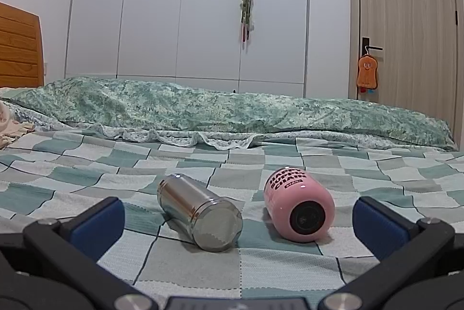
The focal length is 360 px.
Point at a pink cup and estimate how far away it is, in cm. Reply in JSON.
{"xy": [297, 211], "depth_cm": 43.5}
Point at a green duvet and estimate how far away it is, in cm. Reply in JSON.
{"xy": [231, 108], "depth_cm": 130.0}
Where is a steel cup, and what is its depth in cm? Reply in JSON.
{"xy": [200, 213], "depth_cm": 39.6}
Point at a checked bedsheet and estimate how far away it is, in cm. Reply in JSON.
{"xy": [49, 174], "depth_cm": 62.9}
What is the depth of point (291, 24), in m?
2.401
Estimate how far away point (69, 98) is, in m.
1.325
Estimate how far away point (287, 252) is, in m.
0.377
